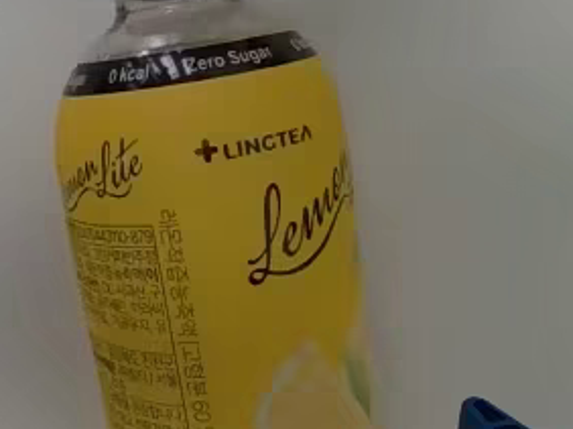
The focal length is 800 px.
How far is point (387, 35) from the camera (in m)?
0.209
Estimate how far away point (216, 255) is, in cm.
14.9
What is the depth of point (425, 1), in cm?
20.8
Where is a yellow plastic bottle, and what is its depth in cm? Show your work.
Location: (228, 399)
Opposite edges: (89, 342), (360, 297)
Apparent size = √((360 - 89)² + (342 - 297)²) = 275 px
Real size ≈ 5.8 cm
Distance = focal length × real size / apparent size = 800 × 5.8 / 275 = 16.9 cm
